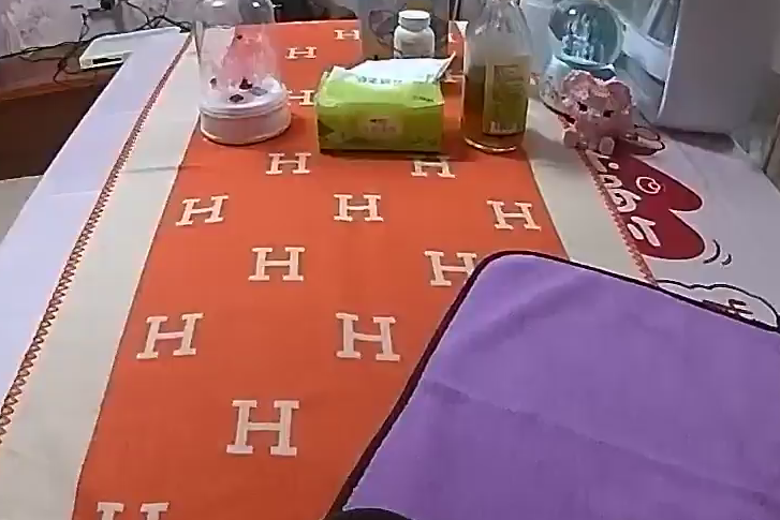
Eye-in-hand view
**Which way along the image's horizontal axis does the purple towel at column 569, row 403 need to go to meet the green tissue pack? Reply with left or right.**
left

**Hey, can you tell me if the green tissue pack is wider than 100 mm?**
Yes

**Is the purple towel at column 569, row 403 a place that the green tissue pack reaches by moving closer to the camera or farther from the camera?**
closer

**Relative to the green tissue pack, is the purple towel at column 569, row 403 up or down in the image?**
down

